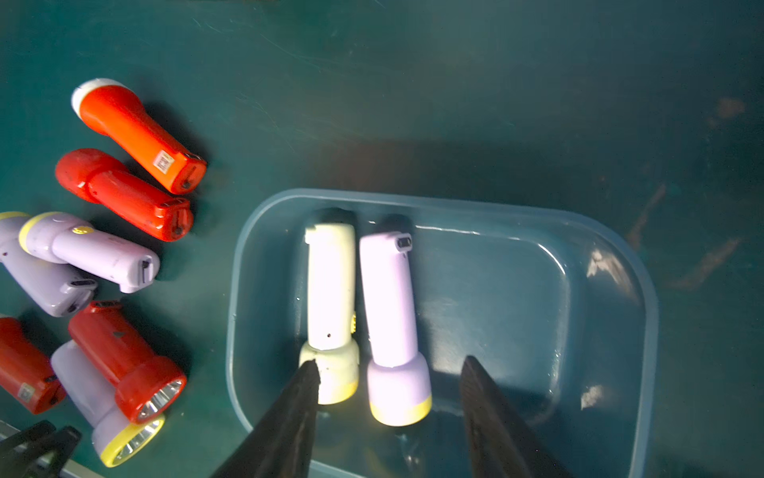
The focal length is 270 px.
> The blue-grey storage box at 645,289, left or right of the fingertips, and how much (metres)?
Roughly 0.132 metres to the right.
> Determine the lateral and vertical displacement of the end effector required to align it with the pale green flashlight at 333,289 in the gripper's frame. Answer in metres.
It's 0.037 metres to the left and 0.040 metres down.
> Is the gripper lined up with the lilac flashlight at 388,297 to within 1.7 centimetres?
No
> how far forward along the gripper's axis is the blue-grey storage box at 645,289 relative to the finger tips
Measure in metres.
0.045 metres along the approach axis.
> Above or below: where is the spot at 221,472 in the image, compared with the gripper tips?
In the image, the spot at 221,472 is below the gripper tips.
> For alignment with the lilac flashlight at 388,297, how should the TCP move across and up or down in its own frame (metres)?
To center the lilac flashlight at 388,297 on the tool axis, the gripper moves 0.004 metres to the right and 0.037 metres down.
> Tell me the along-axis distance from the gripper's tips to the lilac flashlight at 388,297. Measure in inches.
3.4 inches forward.
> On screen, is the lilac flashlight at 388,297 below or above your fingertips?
The lilac flashlight at 388,297 appears above the fingertips in the shot.
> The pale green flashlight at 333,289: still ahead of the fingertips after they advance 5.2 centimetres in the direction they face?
Yes
